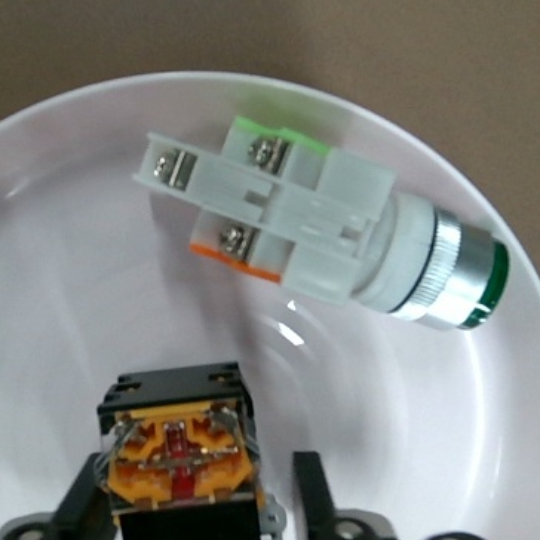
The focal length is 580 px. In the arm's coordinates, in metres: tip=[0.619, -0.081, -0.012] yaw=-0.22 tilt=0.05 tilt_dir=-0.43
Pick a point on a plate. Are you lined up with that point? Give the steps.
Plate: at (27, 276)
Where the gripper would land: (203, 479)
Gap right in the image ≈ -0.042 m
Gap up in the image ≈ 0.060 m
Image right, in the arm's axes = (cos(yaw), sin(yaw)) = (cos(-0.22), sin(-0.22)) = (0.976, -0.218)
Image up, in the arm's axes = (-sin(yaw), cos(yaw)) = (0.218, 0.976)
Move = gap right × image right + gap up × image up = -0.042 × (0.976, -0.218) + 0.060 × (0.218, 0.976) = (-0.028, 0.068) m
Goal = tip + move = (0.619, -0.081) + (-0.028, 0.068) = (0.591, -0.013) m
Distance to move = √((-0.028)² + 0.068²) = 0.074 m
Lined up (within 0.02 m)? 0.074 ≥ 0.02, so no
